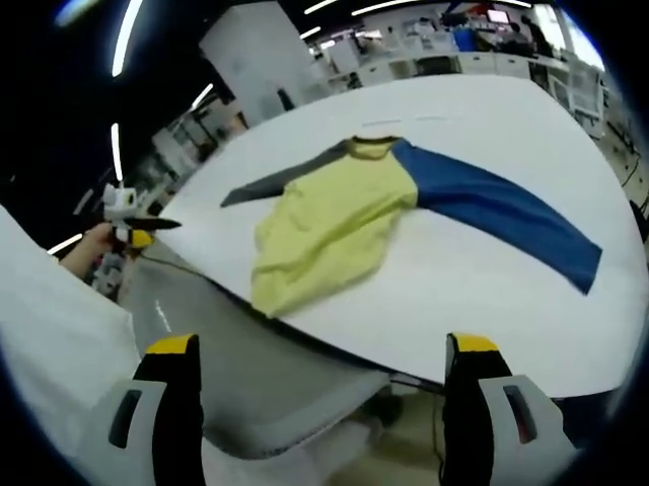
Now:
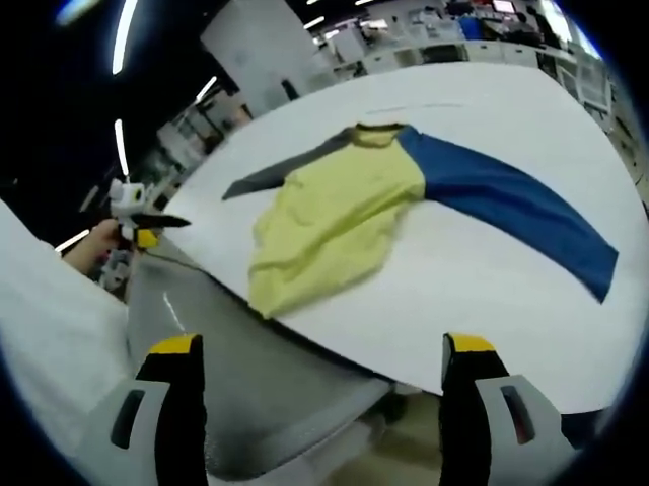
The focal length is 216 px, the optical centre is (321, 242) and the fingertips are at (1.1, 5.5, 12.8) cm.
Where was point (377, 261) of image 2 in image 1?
[374, 263]
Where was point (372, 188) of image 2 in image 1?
[368, 197]
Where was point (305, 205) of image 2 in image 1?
[305, 212]
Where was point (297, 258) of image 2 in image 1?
[299, 261]
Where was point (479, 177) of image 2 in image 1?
[468, 186]
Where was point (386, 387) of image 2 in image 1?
[386, 378]
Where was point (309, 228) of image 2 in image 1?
[309, 233]
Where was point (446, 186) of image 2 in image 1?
[438, 195]
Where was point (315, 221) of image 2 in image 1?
[315, 227]
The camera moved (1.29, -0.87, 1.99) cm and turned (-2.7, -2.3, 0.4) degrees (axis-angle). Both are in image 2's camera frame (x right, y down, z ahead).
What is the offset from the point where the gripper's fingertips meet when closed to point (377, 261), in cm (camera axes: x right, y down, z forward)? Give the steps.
In image 1: (374, 263)
Lens distortion: small
Corrected for the turn = (374, 263) rotated by (2.7, 2.3, -0.4) degrees = (383, 253)
Disparity in y = 253 - 261 = -8 px, too small to triangulate
Estimated depth ≈ 24.0 cm
Right of the camera ≈ 6.4 cm
Down from the camera ≈ 2.2 cm
Offset = (right, down, depth) - fingertips = (6.4, 2.2, 24.0) - (1.1, 5.5, 12.8) = (5.3, -3.3, 11.2) cm
Would closing now pinch that exact spot? no
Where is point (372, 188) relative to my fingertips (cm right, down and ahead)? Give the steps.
In image 1: (368, 197)
Lens distortion: small
Corrected for the turn = (368, 197) rotated by (2.7, 2.3, -0.4) degrees = (377, 185)
Disparity in x = 377 - 372 = 5 px, too small to triangulate
Estimated depth ≈ 30.3 cm
Right of the camera ≈ 7.5 cm
Down from the camera ≈ -7.9 cm
Offset = (right, down, depth) - fingertips = (7.5, -7.9, 30.3) - (1.1, 5.5, 12.8) = (6.4, -13.4, 17.5) cm
Would closing now pinch that exact spot? no
